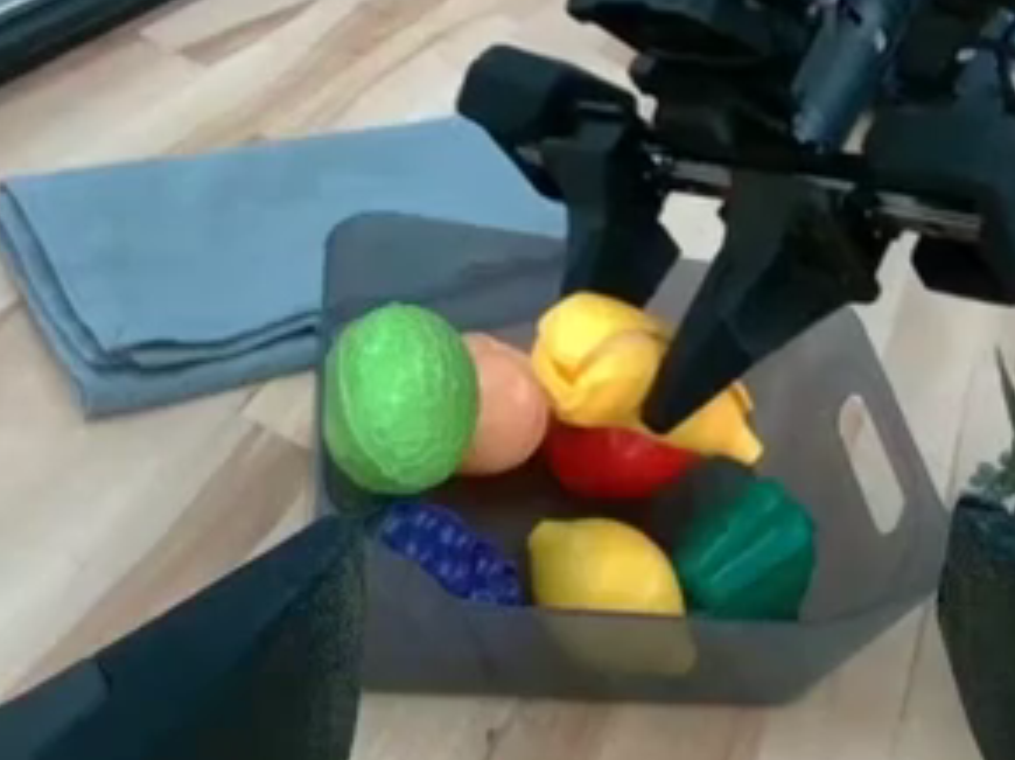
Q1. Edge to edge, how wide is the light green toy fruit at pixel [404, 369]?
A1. Around 4.6 cm across.

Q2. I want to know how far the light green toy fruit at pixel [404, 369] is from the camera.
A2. Roughly 33.5 cm.

